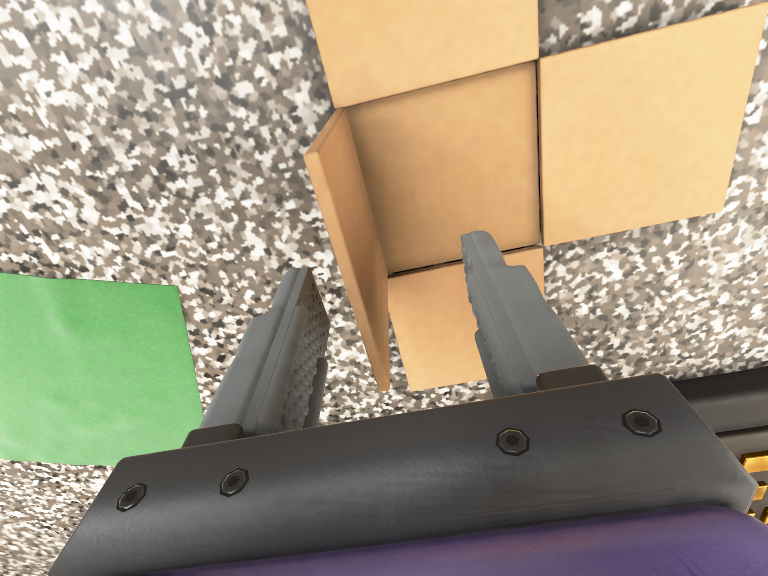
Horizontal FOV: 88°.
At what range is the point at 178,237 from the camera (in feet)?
0.650

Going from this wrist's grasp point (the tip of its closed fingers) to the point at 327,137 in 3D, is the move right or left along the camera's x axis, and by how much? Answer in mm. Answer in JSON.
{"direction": "left", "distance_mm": 18}

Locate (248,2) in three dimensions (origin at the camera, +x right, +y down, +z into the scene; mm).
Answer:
(-50, -106, 149)

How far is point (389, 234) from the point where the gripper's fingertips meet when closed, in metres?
0.044

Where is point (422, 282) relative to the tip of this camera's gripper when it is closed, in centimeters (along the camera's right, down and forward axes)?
(1.6, 0.0, 4.7)

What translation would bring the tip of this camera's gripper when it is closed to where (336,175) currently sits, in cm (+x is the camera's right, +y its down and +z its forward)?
(-1.6, -2.9, -4.2)

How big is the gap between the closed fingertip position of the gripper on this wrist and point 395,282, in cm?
4.7

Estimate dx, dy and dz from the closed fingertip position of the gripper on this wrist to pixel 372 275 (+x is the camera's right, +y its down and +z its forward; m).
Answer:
(-0.007, -0.002, -0.008)

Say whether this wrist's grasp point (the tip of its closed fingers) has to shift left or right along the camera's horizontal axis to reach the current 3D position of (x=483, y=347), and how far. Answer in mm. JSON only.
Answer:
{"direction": "right", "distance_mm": 28}

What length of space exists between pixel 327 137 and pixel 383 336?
0.226ft

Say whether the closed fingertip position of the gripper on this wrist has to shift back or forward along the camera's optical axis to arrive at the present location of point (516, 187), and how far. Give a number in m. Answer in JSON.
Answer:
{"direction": "forward", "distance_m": 0.026}

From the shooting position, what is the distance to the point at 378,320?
0.453 ft

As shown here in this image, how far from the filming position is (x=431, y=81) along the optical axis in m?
0.154

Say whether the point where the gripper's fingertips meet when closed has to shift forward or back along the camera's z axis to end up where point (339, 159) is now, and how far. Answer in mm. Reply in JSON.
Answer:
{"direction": "back", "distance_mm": 31}

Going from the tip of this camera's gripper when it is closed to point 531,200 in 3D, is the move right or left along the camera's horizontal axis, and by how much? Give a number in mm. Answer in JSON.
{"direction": "right", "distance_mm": 65}

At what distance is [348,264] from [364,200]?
0.063 metres

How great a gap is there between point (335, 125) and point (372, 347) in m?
0.071

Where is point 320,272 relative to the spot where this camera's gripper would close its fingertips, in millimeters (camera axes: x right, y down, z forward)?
(-36, -6, 55)

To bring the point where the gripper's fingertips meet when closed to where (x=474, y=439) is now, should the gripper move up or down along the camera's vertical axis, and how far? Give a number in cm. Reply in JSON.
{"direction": "down", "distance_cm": 2.5}

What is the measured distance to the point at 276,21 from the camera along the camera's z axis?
0.152 m
